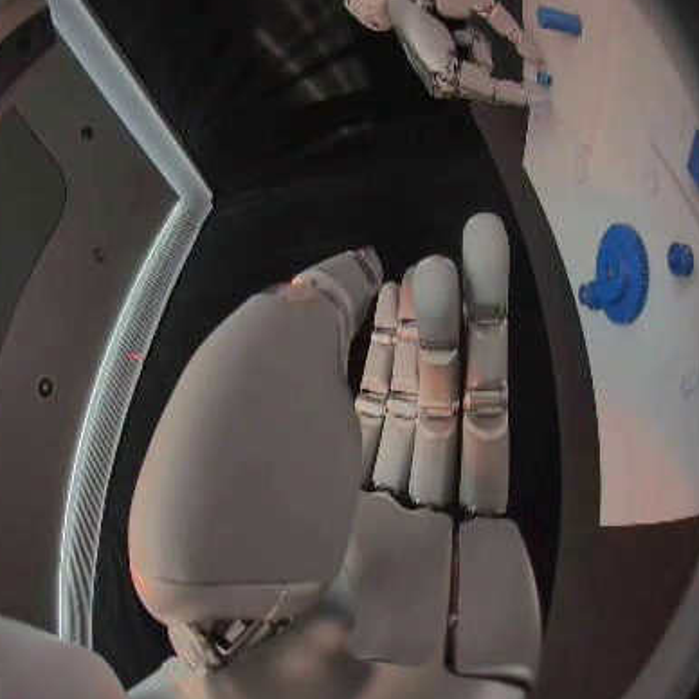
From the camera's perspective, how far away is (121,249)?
1.176m

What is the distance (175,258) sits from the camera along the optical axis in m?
1.448

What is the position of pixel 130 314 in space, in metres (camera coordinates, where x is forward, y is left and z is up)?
(1.217, 1.461, 0.189)

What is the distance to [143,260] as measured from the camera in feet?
4.278

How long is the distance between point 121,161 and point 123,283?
76.5cm

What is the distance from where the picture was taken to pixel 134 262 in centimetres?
125.5

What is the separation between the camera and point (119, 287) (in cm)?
118.8

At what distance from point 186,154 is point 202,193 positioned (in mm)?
305

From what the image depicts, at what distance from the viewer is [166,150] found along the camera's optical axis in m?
1.292

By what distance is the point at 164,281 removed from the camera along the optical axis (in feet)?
4.578

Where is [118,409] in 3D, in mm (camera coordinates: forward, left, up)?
(1142, 1526, -335)

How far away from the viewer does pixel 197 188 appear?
1.534 meters

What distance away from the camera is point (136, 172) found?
117.1 cm

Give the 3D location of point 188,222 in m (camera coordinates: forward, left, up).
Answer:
(1.503, 1.210, 0.784)

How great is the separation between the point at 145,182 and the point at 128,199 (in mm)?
163
